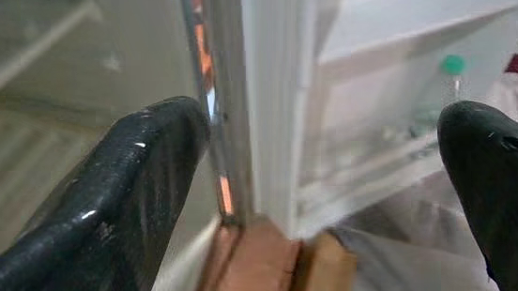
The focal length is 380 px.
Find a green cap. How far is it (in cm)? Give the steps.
Pixel: (454, 65)
Opposite edges: (441, 65), (464, 65)
Size in pixels = 464 - 441 = 23 px
True size ~ 3.5 cm
Depth = focal length * true size / size in pixels = 380 * 3.5 / 23 = 57.8 cm
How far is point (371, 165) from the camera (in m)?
0.647
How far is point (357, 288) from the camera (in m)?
0.874
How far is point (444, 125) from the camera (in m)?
0.102
